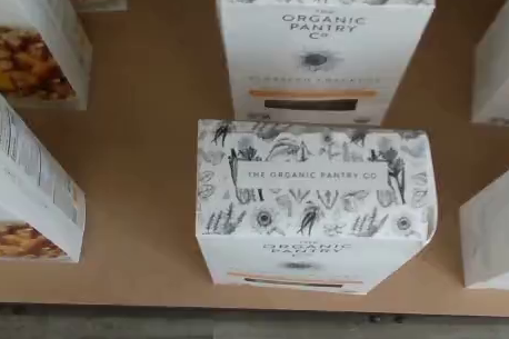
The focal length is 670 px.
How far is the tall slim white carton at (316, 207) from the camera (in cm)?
34.5
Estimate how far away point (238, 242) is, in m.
0.355
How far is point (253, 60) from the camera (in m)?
0.443
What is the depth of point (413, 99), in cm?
55.3
